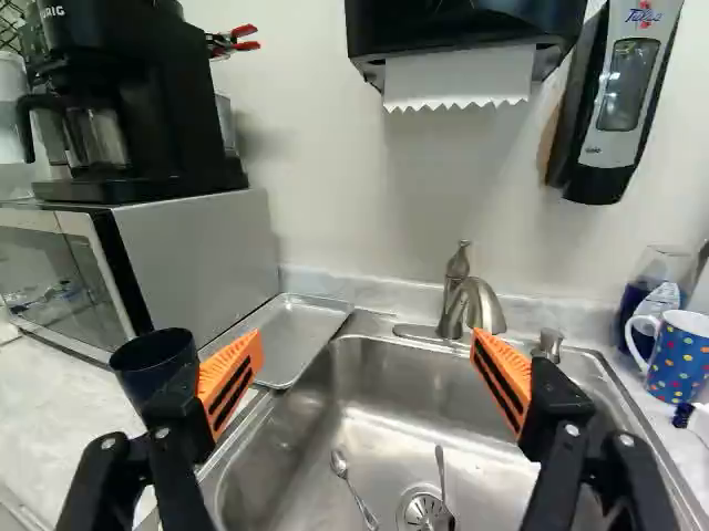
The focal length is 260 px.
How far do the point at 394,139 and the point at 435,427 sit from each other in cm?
66.3

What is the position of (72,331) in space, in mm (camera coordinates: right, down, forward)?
(-569, 106, 502)

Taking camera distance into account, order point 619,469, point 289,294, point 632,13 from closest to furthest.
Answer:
point 619,469 → point 632,13 → point 289,294

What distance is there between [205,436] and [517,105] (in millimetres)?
664

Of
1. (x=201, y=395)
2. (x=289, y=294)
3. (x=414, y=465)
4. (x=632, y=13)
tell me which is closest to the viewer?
(x=201, y=395)

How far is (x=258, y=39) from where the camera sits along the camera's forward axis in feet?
1.966

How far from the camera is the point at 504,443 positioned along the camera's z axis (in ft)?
1.856

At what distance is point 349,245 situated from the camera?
2.373 ft

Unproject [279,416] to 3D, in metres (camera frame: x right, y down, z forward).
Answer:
(-0.145, 0.239, 0.452)

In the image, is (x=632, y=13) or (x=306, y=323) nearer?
(x=632, y=13)

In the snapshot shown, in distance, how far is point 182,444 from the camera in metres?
0.101

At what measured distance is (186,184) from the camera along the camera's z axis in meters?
0.497

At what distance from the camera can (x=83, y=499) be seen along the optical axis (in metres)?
0.080

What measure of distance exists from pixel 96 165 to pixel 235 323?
15.86 inches

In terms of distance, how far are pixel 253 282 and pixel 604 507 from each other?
68.5cm

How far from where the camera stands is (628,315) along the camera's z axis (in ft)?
1.629

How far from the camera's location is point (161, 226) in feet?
1.421

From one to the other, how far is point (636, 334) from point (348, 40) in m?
0.710

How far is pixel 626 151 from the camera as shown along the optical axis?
403 mm

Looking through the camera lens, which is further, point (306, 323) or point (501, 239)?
point (306, 323)

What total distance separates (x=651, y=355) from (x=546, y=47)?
1.744ft

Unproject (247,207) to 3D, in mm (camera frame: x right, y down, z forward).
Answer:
(-272, -161, 615)

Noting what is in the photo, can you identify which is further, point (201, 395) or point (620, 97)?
point (620, 97)
